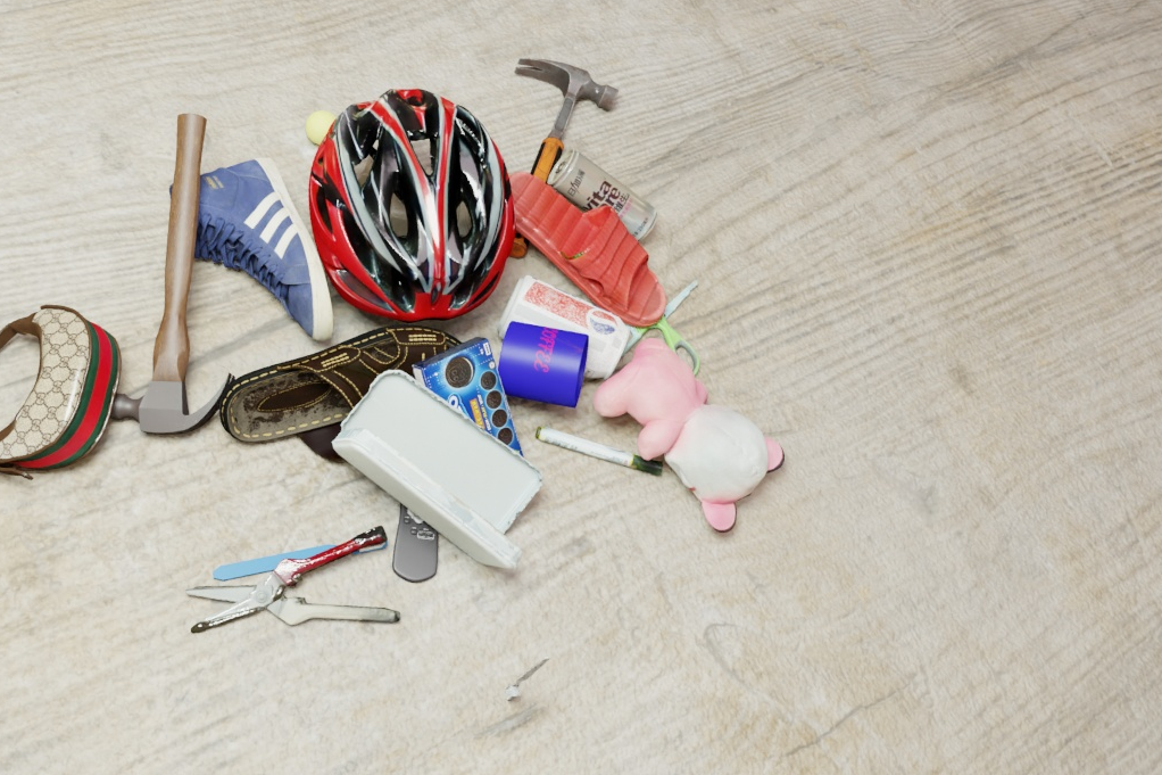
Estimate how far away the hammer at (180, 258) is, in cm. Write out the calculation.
Edges: (202, 116), (135, 420)
Physical span across the view ≈ 30.9 cm
Span in the image = √((202 − 135)² + (420 − 116)²) = 311 px
Focal length ≈ 1040 px
Distance = focal length × physical span / span in the image = 1040 × 30.9 / 311 = 103.3 cm
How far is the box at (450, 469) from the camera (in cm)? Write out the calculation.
Edges: (341, 422), (520, 555)
Physical span across the view ≈ 21.8 cm
Span in the image = √((520 − 341)² + (555 − 422)²) = 223 px
Distance = focal length × physical span / span in the image = 1040 × 21.8 / 223 = 101.7 cm
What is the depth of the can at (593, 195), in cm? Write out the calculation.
Edges: (555, 163), (651, 231)
Physical span across the view ≈ 14.5 cm
Span in the image = √((651 − 555)² + (231 − 163)²) = 118 px
Distance = focal length × physical span / span in the image = 1040 × 14.5 / 118 = 127.8 cm
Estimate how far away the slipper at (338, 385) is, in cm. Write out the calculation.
Edges: (222, 425), (459, 344)
Physical span across the view ≈ 25.2 cm
Span in the image = √((459 − 222)² + (425 − 344)²) = 250 px
Distance = focal length × physical span / span in the image = 1040 × 25.2 / 250 = 104.8 cm
